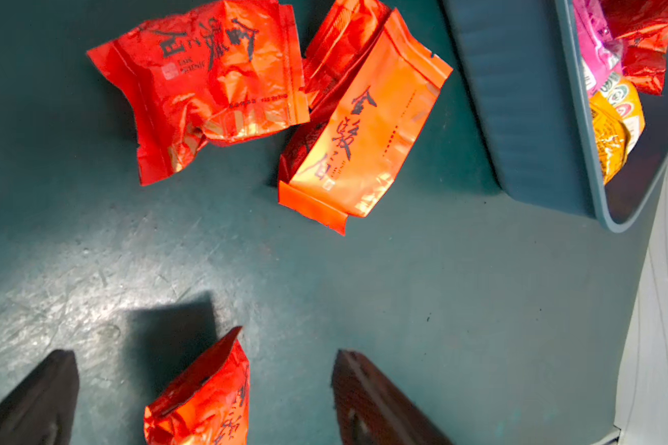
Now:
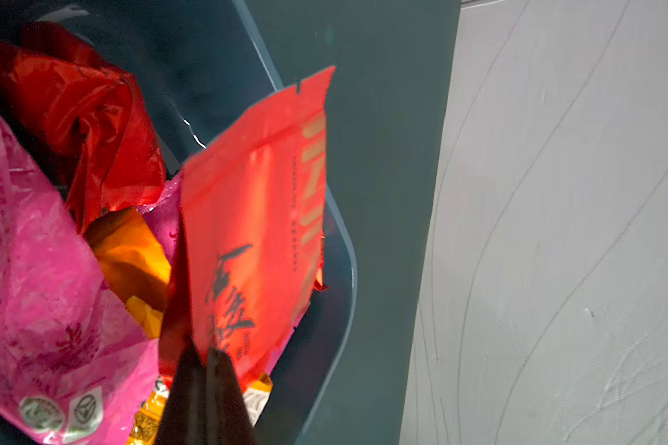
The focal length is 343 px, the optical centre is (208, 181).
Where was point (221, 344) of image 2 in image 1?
moved
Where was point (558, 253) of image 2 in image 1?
out of view
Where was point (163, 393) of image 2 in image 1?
[610, 89]
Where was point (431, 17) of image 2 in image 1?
out of view
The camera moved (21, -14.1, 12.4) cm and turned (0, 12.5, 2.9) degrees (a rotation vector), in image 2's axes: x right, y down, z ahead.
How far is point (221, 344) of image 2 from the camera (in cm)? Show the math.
Same point in image 1: it moved, so can't triangulate
Estimated depth ≈ 7.9 cm
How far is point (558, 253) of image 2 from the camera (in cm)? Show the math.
Same point in image 1: out of view, so can't triangulate
Estimated depth ≈ 39.3 cm
